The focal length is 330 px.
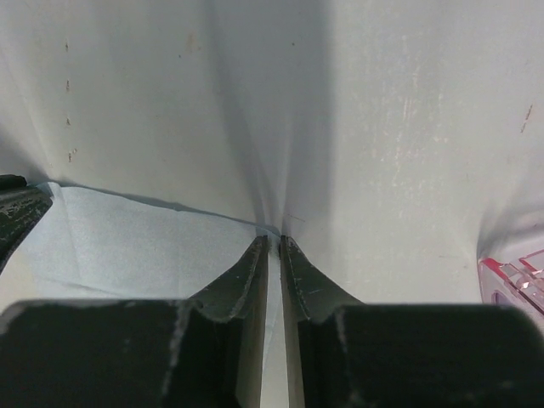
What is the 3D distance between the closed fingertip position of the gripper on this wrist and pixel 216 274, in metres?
0.04

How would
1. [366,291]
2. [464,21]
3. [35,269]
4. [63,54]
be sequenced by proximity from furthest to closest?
[35,269]
[366,291]
[63,54]
[464,21]

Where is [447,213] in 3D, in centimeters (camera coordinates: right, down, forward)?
(6.9, 0.3, 13.3)

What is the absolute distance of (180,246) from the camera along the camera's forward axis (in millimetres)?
160

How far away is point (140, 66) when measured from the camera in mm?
122

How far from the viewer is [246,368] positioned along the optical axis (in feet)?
0.23

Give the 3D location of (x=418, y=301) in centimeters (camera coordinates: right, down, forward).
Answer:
(6.8, 4.5, 15.6)

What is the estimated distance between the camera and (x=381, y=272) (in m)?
0.15

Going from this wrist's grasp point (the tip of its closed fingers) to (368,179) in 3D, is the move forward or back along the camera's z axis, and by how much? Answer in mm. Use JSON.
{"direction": "back", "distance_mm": 18}

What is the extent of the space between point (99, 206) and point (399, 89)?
0.14 meters

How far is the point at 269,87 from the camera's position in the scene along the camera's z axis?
0.12 metres

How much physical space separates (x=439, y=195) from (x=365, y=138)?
38mm

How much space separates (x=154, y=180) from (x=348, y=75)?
3.56 inches

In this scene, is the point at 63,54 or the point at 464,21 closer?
the point at 464,21

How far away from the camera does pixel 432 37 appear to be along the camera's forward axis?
10.5 cm

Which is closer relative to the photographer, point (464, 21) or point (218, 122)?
point (464, 21)

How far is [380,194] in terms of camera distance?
0.437ft

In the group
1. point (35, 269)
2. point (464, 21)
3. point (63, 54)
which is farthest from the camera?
point (35, 269)

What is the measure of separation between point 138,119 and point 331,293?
0.332ft

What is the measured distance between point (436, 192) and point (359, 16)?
7.0 cm

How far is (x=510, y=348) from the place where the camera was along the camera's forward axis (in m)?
0.03

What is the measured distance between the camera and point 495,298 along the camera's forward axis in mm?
139

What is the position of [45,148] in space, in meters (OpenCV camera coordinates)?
(-0.101, -0.025, 0.144)

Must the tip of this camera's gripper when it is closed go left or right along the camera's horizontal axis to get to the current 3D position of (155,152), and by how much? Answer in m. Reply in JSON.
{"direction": "left", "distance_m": 0.049}

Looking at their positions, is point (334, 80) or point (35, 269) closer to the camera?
point (334, 80)

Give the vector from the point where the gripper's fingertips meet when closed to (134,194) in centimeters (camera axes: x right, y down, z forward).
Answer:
(-6.3, -2.2, 0.0)

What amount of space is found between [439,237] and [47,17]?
0.17m
